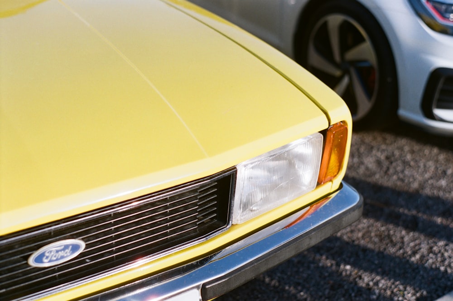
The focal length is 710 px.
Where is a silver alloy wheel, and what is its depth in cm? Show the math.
Position in the image: (345, 61)
Endpoints: (324, 16), (368, 113)
Apparent size = sqrt((368 - 324)^2 + (113 - 16)^2) = 107 px
Actual size ≈ 41.7 cm
Distance from the camera = focal length * actual size / apparent size = 710 * 41.7 / 107 = 276.7 cm
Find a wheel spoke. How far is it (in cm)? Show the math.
Position in the image: (359, 94)
Endpoints: (353, 68), (364, 115)
Apparent size = sqrt((364 - 353)^2 + (115 - 68)^2) = 48 px
Actual size ≈ 18.7 cm
Distance from the camera = focal length * actual size / apparent size = 710 * 18.7 / 48 = 276.6 cm
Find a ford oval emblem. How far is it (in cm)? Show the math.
Position in the image: (56, 253)
Endpoints: (28, 262), (84, 244)
Apparent size = sqrt((84 - 28)^2 + (262 - 244)^2) = 59 px
Actual size ≈ 12.3 cm
Distance from the camera = focal length * actual size / apparent size = 710 * 12.3 / 59 = 148.0 cm
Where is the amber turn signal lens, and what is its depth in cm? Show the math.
Position in the image: (333, 152)
Endpoints: (325, 182), (341, 122)
Apparent size = sqrt((341 - 325)^2 + (182 - 122)^2) = 62 px
Actual size ≈ 15.6 cm
Distance from the camera = focal length * actual size / apparent size = 710 * 15.6 / 62 = 178.6 cm
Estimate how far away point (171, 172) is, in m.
1.519
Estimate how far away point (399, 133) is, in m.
2.894
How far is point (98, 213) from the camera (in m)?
1.480
